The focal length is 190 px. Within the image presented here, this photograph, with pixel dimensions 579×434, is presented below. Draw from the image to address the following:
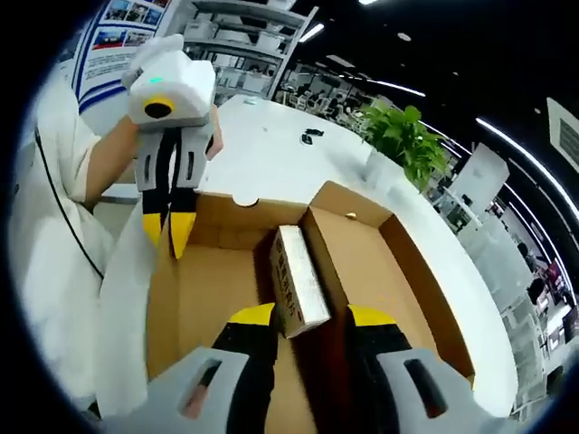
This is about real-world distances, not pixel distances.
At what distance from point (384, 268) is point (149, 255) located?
307mm

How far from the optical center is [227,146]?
18.24 inches

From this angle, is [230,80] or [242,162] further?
[230,80]

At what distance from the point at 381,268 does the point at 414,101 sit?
551.1 cm

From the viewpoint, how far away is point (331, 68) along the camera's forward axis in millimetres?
3936

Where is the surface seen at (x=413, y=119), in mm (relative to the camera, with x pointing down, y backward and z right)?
(-328, -481, 356)

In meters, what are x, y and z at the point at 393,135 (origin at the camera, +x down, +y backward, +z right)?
(-0.263, -0.497, 0.275)

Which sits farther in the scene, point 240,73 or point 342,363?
point 240,73

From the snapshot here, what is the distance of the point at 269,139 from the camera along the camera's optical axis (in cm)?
61.5

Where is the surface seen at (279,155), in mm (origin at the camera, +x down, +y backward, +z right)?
(-196, -543, -74)

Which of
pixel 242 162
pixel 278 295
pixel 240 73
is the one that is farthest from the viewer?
pixel 240 73

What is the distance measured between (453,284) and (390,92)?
5466 mm

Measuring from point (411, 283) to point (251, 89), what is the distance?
2362 mm

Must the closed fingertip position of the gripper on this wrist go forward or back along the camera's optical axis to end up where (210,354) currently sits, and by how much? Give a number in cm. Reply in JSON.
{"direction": "back", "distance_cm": 7.9}

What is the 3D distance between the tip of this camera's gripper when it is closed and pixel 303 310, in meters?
0.036

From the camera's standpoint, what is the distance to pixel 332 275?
0.562ft

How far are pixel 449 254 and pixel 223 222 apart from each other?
763 mm

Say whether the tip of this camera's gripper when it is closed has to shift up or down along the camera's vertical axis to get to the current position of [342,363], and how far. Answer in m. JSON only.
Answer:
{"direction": "down", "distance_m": 0.072}

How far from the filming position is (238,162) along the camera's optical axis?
423 millimetres

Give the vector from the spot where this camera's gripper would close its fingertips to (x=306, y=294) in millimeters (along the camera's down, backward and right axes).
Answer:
(12, -39, -9)

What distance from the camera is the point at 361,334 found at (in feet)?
0.242

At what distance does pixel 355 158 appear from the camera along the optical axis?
0.895 metres

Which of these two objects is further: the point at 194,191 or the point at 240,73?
the point at 240,73

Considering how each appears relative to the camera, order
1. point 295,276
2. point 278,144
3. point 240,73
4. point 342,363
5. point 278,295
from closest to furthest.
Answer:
point 342,363, point 295,276, point 278,295, point 278,144, point 240,73

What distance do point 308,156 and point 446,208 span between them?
13.864 feet

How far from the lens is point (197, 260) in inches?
8.26

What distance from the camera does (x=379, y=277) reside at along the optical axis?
0.207m
